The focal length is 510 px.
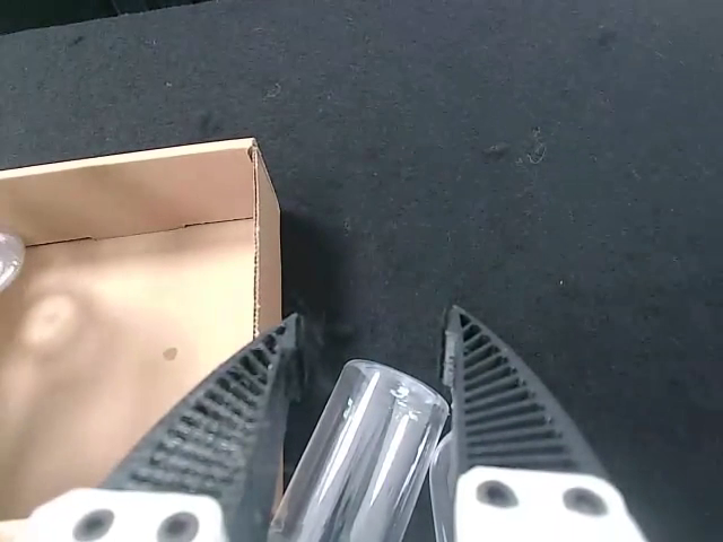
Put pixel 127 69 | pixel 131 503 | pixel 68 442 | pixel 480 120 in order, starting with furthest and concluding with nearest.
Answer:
pixel 127 69 > pixel 480 120 > pixel 68 442 > pixel 131 503

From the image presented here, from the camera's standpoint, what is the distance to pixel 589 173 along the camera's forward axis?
0.823 feet

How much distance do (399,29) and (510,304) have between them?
0.638ft

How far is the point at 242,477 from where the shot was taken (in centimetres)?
8.5

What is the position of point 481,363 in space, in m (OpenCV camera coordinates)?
(0.027, 0.021, 0.109)

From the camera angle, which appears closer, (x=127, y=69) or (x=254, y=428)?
(x=254, y=428)

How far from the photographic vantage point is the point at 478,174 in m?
0.26

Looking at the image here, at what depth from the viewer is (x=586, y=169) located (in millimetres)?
252

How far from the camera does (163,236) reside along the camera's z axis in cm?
26.2

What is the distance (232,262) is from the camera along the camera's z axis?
24.9 centimetres

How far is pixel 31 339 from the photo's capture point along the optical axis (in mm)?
243

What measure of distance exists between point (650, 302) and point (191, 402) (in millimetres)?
194

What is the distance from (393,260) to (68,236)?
16.7cm

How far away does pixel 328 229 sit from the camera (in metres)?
0.26

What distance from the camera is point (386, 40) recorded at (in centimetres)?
31.7

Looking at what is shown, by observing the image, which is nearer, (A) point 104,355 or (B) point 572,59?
(A) point 104,355

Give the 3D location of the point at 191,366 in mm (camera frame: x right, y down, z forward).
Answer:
(-72, 45, 225)

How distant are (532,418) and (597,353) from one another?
0.13 m

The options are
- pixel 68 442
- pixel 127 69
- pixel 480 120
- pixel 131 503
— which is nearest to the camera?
pixel 131 503

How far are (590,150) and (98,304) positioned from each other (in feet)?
0.83

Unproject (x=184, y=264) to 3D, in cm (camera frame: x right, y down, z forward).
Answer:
(-8.4, 0.0, 25.2)

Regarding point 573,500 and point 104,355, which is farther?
point 104,355

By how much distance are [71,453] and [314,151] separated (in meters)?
0.18
